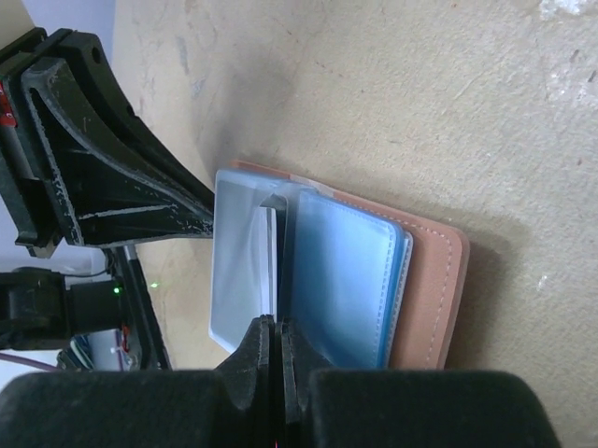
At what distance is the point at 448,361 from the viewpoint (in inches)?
4.80

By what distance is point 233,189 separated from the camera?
0.20 m

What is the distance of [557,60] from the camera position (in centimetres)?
9.3

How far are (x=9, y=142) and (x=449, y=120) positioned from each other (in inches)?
7.03

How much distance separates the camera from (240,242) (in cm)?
19.8

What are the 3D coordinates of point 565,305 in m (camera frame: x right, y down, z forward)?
(0.061, 0.019, 0.095)

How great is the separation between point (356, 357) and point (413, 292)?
29 millimetres

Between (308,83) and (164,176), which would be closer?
(308,83)

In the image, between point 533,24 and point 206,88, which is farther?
point 206,88

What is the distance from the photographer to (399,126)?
5.24 inches

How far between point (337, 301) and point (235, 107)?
144 millimetres

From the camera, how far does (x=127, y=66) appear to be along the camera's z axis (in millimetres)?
467

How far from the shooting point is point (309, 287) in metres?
0.15

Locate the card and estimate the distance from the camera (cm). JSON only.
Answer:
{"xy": [268, 256], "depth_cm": 16.1}

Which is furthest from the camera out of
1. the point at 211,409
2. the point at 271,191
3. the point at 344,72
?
the point at 271,191

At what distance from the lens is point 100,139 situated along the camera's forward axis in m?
0.18

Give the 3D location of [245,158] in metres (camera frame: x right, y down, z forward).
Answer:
(-0.030, -0.037, 0.227)

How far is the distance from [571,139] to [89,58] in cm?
19.4
